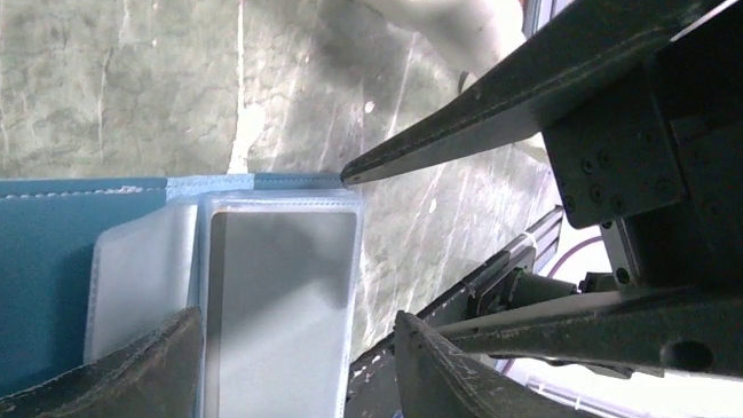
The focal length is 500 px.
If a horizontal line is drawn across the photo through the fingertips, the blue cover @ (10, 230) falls above it.
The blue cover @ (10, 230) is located 3.1in from the end effector's fingertips.
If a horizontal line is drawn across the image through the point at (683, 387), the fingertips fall above it.
